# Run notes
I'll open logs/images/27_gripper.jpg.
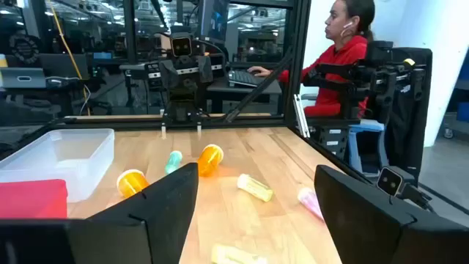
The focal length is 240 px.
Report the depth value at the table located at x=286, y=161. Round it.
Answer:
0.6 m
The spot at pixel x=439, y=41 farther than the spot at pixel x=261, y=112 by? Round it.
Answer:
1.0 m
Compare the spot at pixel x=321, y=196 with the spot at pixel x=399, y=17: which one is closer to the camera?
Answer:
the spot at pixel x=321, y=196
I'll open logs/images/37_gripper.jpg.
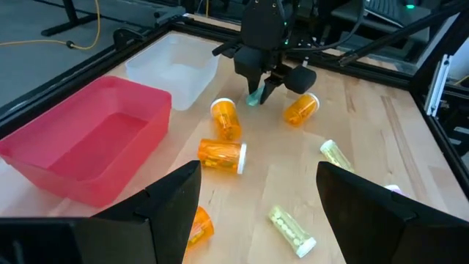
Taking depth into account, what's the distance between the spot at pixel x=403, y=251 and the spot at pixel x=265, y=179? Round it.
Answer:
0.3 m
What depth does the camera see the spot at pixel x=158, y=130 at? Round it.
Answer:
0.4 m
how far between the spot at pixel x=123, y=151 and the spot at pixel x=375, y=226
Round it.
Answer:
0.3 m
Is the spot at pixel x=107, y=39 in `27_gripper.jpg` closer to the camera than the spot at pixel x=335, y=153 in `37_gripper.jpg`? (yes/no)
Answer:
no
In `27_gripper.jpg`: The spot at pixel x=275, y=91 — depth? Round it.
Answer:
1.2 m
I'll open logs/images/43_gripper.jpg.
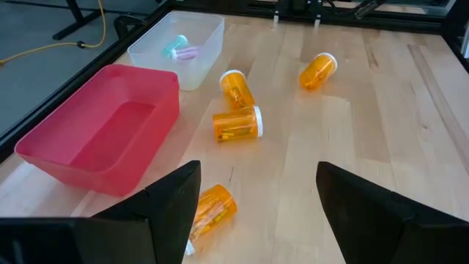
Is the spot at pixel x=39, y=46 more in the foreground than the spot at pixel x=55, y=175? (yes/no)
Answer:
no
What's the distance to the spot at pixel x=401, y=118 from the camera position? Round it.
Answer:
0.4 m
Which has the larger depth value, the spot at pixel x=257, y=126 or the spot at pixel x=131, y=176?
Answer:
the spot at pixel x=257, y=126
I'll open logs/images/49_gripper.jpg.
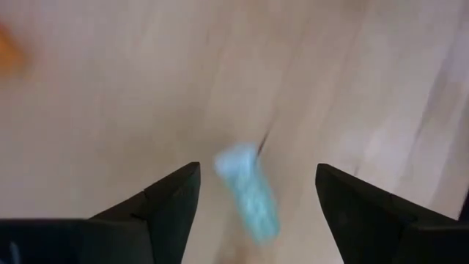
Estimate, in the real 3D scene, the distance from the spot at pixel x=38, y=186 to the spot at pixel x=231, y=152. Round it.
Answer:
0.1 m
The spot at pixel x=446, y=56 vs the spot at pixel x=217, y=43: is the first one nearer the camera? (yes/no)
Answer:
no
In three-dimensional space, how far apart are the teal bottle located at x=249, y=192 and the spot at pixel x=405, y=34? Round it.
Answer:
0.2 m
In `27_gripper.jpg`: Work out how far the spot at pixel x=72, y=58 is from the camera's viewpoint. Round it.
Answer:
2.3 m
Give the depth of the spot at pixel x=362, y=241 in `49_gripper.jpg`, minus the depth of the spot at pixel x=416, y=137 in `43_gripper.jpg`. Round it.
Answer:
-0.3 m
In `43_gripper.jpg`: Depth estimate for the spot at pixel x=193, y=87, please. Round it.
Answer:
0.4 m
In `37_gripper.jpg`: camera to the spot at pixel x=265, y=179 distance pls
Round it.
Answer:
0.4 m
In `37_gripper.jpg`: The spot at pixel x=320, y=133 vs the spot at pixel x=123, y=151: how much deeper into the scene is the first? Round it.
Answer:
0.2 m
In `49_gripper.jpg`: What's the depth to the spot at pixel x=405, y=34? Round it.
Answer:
0.2 m
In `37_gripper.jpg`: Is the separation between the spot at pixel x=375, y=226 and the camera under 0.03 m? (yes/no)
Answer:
no
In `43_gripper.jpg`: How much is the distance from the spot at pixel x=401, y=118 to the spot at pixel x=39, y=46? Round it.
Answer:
3.4 m
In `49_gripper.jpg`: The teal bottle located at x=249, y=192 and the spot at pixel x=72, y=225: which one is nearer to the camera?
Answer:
the spot at pixel x=72, y=225
